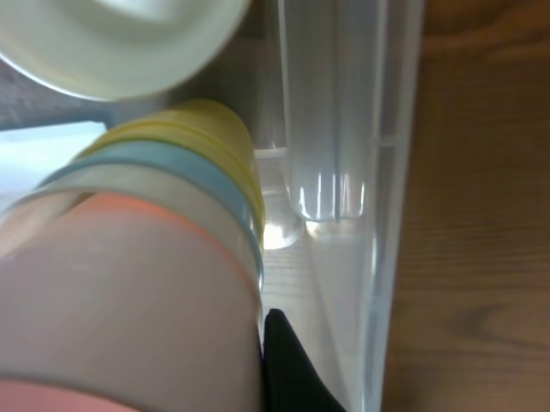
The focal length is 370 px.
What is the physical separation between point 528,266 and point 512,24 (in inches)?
6.50

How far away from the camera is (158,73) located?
0.500ft

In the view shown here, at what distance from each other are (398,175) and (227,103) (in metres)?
0.114

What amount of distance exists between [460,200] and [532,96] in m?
0.070

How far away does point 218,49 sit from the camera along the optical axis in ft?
0.453

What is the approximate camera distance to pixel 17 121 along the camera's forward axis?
214 millimetres

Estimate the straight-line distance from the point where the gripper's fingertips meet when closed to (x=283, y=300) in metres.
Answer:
0.197

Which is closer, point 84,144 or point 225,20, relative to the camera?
point 225,20

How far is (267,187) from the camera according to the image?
0.238 meters

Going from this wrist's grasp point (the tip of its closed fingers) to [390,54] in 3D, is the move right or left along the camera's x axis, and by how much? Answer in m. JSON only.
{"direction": "right", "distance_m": 0.068}

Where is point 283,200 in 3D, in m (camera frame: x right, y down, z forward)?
(0.005, -0.003, 0.244)

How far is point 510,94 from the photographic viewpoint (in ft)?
0.701

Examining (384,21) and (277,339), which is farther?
(384,21)

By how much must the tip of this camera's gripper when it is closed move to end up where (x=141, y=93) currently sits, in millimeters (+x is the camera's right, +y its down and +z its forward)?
(-47, -79, 50)

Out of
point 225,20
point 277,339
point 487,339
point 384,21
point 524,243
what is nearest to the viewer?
point 277,339

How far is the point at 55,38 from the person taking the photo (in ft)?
0.507

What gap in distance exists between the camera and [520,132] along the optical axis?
22.4 centimetres

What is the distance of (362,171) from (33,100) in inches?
7.92

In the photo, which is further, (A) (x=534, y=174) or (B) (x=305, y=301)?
(B) (x=305, y=301)

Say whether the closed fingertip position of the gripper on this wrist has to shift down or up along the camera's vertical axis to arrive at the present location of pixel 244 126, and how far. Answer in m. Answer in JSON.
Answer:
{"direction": "up", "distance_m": 0.081}

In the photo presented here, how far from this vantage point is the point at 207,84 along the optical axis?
20.8 cm

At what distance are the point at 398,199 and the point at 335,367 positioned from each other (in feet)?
0.543

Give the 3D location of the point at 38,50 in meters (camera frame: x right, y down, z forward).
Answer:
(-0.097, -0.063, 0.145)

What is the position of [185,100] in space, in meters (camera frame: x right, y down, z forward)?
(-0.052, -0.061, 0.211)

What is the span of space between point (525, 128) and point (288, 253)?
6.41 inches

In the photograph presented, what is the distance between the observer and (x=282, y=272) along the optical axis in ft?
0.902

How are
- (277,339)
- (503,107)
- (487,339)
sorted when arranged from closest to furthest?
(277,339) → (503,107) → (487,339)
